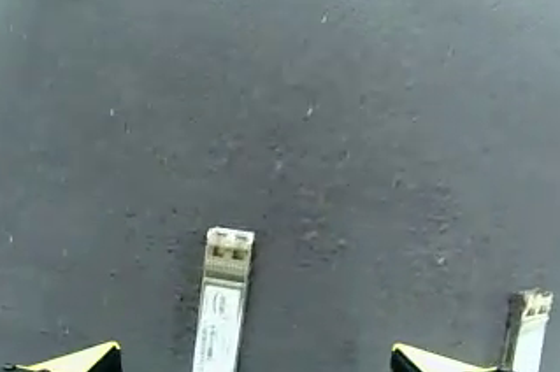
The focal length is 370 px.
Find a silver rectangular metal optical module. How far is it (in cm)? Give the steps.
Location: (223, 313)
Endpoints: (198, 310), (242, 316)
Size in the image = √((242 − 198)² + (316 − 310)²) = 44 px
Physical size ≈ 1.3 cm
Distance = focal length × physical size / size in the image = 370 × 1.3 / 44 = 10.9 cm
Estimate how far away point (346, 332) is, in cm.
11.4
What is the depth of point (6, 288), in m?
0.12
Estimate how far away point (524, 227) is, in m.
0.11
